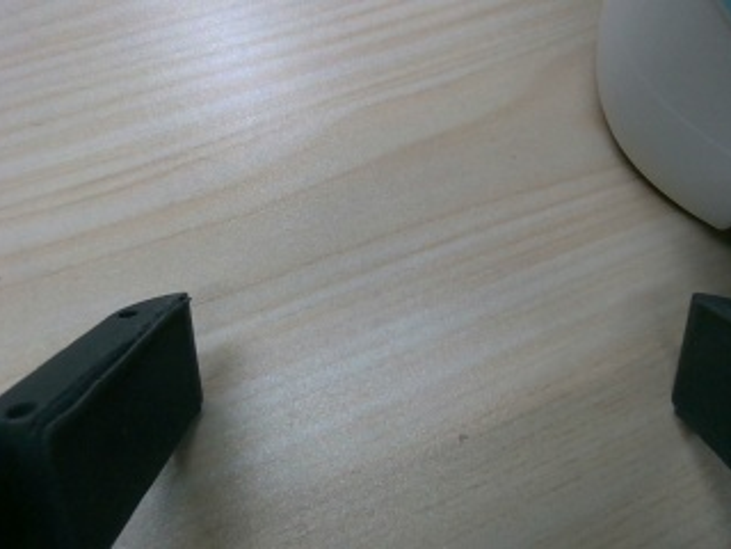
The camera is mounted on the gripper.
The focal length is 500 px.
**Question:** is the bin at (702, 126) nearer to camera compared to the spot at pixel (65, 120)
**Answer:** yes

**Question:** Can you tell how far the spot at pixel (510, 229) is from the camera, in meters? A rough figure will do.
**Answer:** approx. 0.11m

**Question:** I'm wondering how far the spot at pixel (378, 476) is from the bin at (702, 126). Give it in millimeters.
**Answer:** approx. 94mm

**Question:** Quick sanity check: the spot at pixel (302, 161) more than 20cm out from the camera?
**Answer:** no

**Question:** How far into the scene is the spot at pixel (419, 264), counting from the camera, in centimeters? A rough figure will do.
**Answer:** approx. 11cm

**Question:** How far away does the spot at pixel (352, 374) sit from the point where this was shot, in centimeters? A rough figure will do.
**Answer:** approx. 10cm

